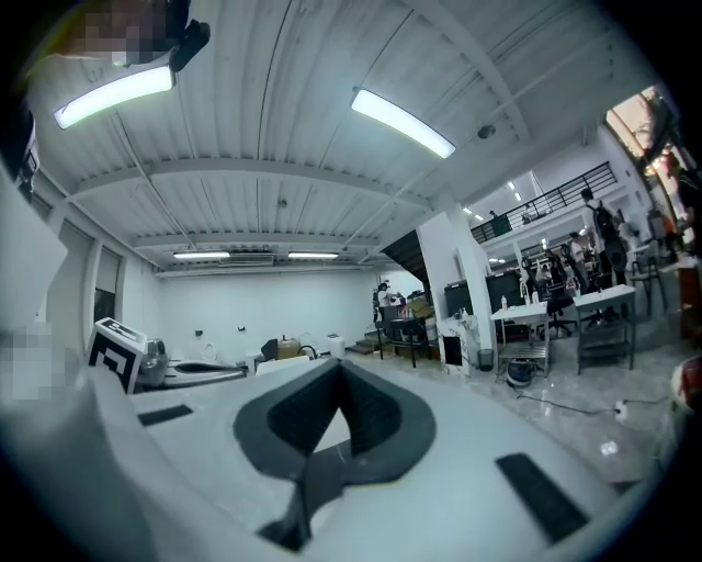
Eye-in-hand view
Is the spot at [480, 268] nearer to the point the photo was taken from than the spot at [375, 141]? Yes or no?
no
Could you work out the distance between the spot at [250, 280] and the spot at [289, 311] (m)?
Around 1.30 meters.
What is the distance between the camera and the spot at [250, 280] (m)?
Estimated at 4.00 meters.
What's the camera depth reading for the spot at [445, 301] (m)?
2.94 meters or so.
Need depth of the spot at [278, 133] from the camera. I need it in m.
Roughly 1.21 meters from the viewpoint.
